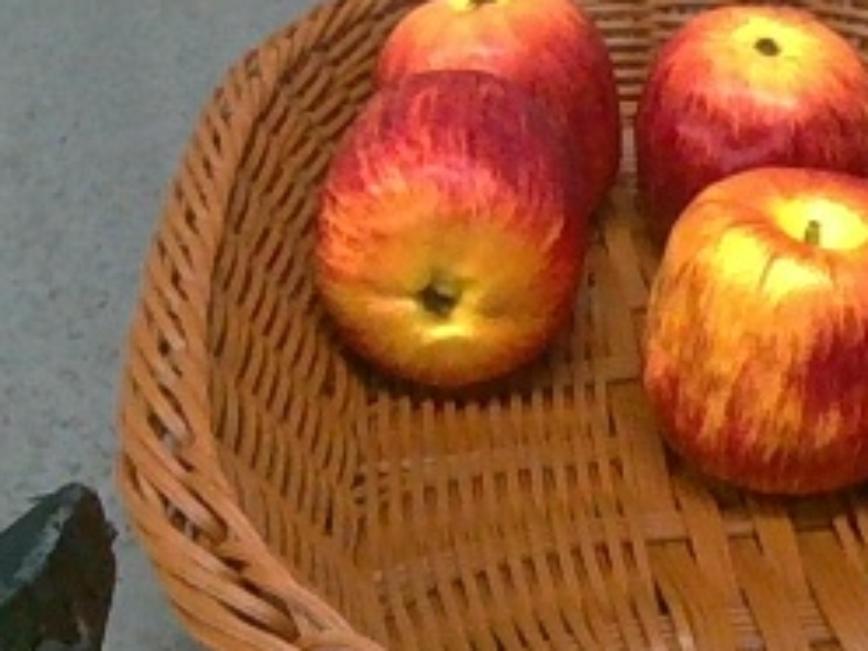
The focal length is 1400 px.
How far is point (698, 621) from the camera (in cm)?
27.9
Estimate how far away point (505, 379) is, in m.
0.349
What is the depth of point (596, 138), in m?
0.382
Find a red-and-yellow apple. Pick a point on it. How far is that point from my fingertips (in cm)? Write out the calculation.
Where the fingertips would meet: pixel (670, 507), depth ≈ 10.2 cm
Red-and-yellow apple: pixel (803, 316), depth ≈ 27.8 cm
Forward = object depth − fingertip depth = 27.8 − 10.2 = 17.6 cm
Right of the fingertips ≈ 4.2 cm
Down from the fingertips ≈ -0.1 cm
Total distance = √(forward² + right² + down²) = √(17.6² + 4.2² + (-0.1)²) = 18.1 cm
